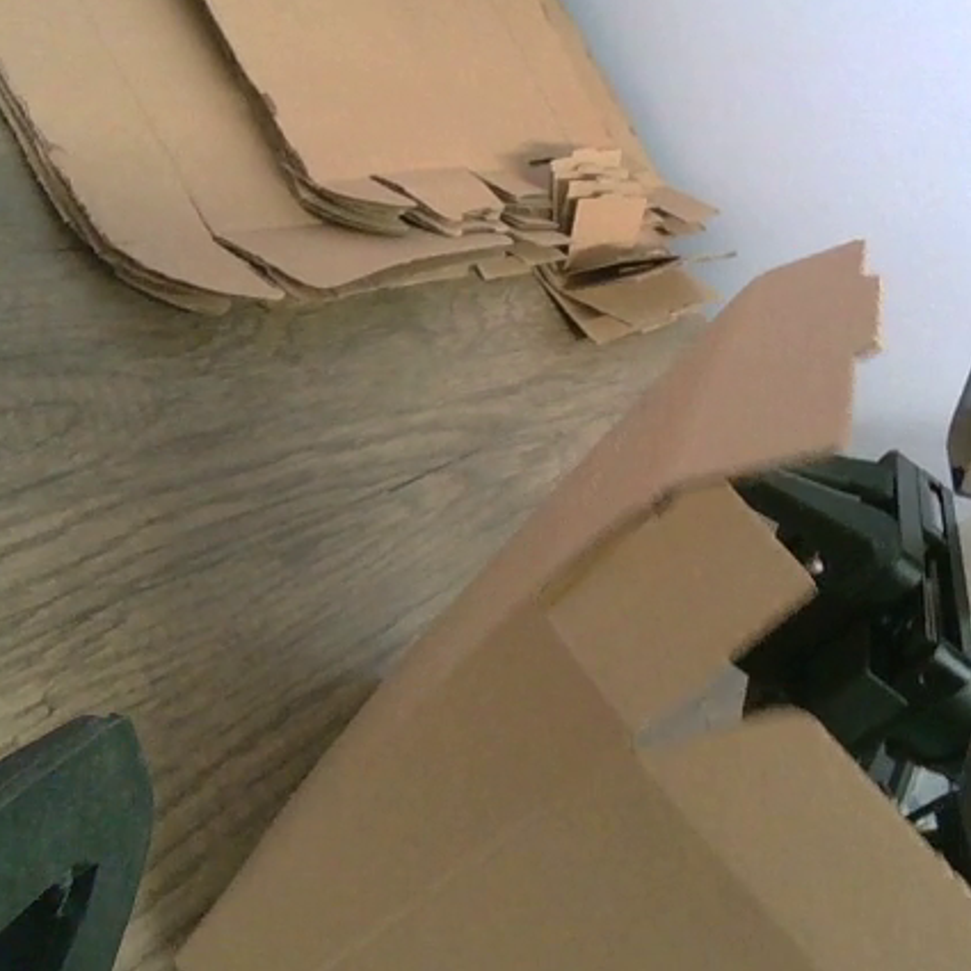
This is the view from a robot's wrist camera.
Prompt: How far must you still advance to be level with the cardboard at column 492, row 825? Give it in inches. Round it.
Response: About 2 in.

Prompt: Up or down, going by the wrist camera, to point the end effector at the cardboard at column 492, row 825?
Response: Down.

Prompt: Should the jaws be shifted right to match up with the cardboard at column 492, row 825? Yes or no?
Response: No.

